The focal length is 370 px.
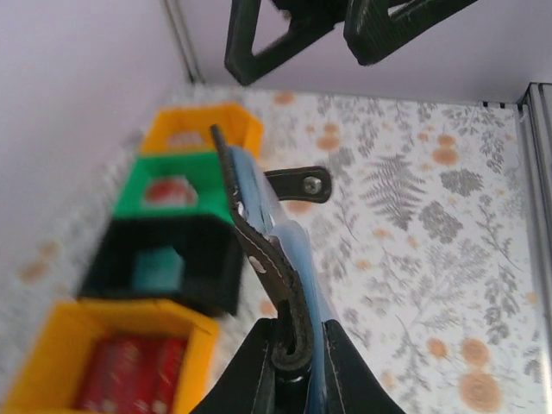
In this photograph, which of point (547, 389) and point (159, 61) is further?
point (159, 61)

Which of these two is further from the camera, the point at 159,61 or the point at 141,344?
the point at 159,61

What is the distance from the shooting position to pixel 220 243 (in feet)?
1.70

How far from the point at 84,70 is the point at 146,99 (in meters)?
0.16

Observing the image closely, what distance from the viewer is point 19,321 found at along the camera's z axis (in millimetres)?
510

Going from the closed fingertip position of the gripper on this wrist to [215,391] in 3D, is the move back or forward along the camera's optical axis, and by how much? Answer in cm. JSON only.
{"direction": "back", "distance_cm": 3.5}

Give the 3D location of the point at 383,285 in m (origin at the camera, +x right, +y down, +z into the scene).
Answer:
(0.136, 0.099, 0.465)

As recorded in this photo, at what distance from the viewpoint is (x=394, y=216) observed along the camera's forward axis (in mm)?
533

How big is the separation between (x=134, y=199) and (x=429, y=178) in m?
0.45

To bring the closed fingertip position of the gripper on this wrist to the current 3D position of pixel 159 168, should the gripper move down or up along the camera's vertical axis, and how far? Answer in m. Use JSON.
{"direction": "up", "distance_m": 0.094}

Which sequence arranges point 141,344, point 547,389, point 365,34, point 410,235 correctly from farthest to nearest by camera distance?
point 410,235
point 141,344
point 547,389
point 365,34

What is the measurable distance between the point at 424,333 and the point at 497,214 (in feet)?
0.70

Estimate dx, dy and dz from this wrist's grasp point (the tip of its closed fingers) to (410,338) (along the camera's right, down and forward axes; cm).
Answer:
(14.8, 11.5, 32.2)

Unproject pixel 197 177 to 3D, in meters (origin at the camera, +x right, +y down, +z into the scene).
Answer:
(-0.122, -0.047, 0.596)

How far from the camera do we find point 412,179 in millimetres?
572

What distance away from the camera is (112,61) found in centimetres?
69.0

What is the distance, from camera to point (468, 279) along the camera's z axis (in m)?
0.45

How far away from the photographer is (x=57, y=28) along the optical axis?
1.894 feet

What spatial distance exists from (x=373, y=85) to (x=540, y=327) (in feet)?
1.82

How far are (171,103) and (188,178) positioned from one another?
11.65 inches

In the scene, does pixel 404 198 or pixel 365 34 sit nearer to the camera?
pixel 365 34

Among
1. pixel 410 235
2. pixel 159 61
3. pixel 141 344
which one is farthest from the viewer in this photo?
pixel 159 61

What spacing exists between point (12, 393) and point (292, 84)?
70.4 cm

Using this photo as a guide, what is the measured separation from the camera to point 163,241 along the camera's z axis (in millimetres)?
520

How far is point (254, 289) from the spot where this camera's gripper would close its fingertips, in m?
0.40

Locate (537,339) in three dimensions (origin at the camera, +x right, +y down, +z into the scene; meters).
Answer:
(0.288, 0.146, 0.395)

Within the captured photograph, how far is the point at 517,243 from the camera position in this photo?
47.4cm
